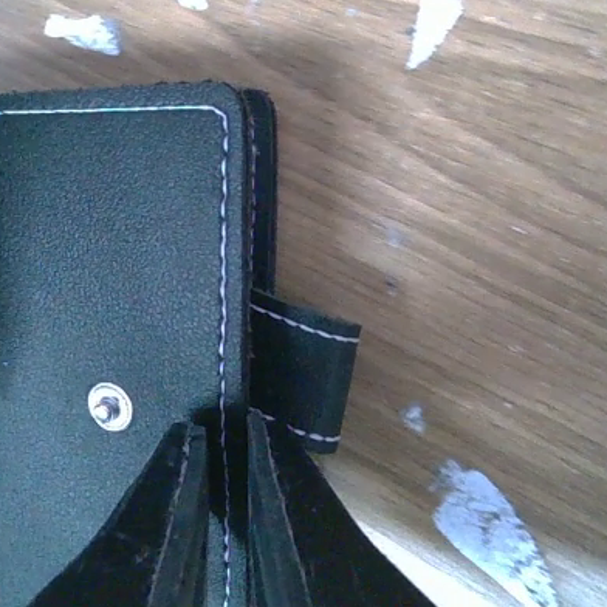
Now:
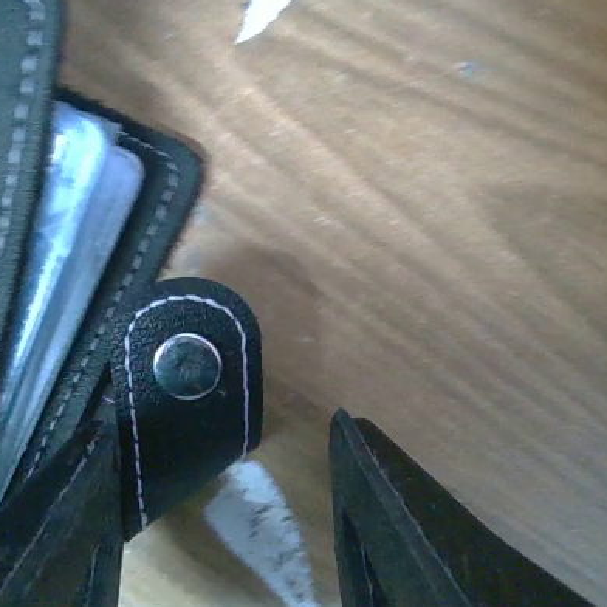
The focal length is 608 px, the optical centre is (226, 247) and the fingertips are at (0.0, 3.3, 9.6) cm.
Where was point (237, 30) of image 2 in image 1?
[406, 57]
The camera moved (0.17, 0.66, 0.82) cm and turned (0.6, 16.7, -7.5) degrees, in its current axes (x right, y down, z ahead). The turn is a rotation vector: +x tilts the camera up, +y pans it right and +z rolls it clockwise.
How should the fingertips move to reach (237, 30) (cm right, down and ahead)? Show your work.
In image 1: (406, 57)
Lens distortion: small
With the camera's turn undone = (406, 57) rotated by (-0.6, -16.7, 7.5) degrees = (245, 85)
Parallax in y = 85 - 30 = 55 px
Pixels from centre = 85 - 247 = -162 px
Depth = (focal length * move down - pixels from centre * move ahead) / parallax = (608 * 0.66 - (-162) * 0.82) / 55 = (401.28 - (-132.84)) / 55 = 534.12 / 55 = 9.7 cm
Right of the camera = (x - centre x) * depth / focal length = (237 - 226) * 9.7 / 608 = 0.2 cm
Down from the camera = (y - centre y) * depth / focal length = (30 - 247) * 9.7 / 608 = -3.5 cm
Offset = (right, down, depth) - fingertips = (0.2, -3.5, 9.7) - (0.0, 3.3, 9.6) = (0.2, -6.8, 0.1) cm
Would the fingertips close on that exact spot? no
